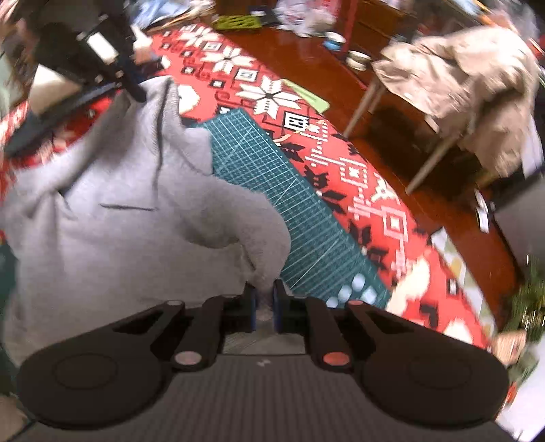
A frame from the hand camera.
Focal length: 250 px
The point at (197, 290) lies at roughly 8.3 inches from the camera.
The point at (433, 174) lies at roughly 39.3 inches from the camera.
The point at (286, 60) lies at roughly 49.0 inches from the camera.
